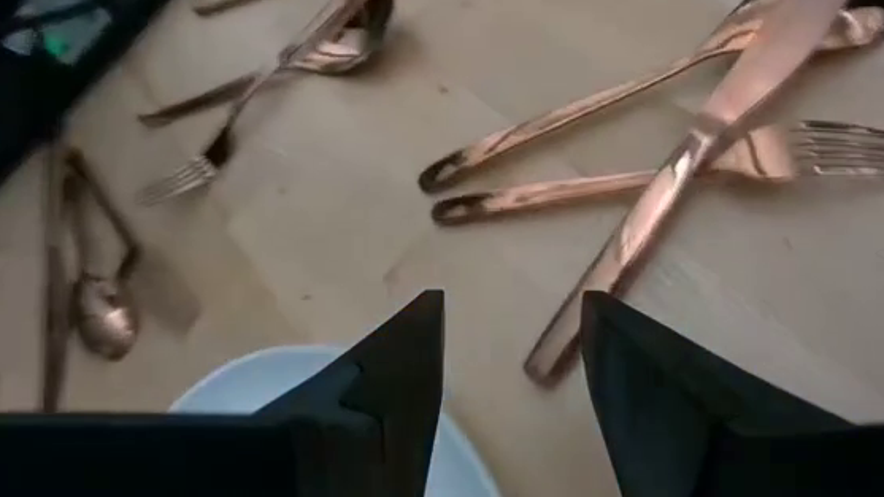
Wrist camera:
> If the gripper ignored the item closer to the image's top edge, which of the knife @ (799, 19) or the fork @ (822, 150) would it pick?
The fork
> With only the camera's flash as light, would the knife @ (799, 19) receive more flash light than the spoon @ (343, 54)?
Yes
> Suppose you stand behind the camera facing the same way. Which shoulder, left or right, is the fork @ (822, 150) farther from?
Left
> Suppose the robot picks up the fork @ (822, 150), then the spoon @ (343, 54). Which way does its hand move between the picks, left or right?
Left
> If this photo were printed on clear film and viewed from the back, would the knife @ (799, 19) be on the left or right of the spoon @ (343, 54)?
Left
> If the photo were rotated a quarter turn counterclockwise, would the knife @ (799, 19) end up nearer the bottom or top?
Top
